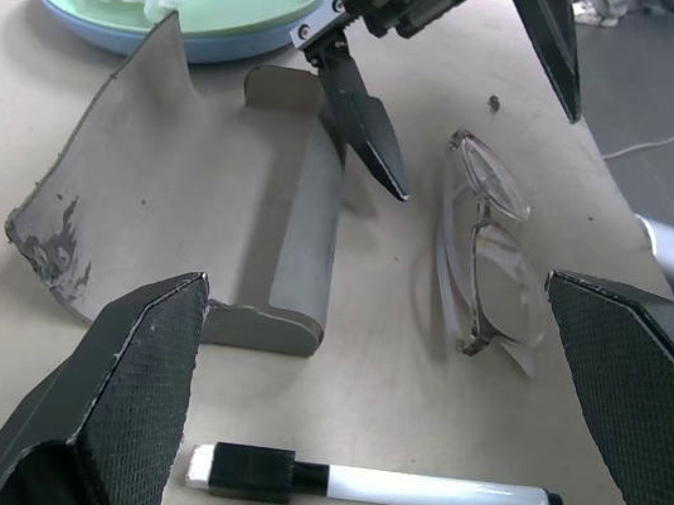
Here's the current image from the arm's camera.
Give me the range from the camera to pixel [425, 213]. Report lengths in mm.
224 millimetres
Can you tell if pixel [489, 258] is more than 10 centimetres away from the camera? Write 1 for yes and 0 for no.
1
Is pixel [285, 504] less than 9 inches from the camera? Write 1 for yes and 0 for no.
1
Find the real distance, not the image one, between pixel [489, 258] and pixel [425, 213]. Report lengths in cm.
3.5 centimetres
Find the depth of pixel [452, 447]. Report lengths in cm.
15.7 centimetres
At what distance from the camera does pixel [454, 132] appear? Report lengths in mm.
270 millimetres
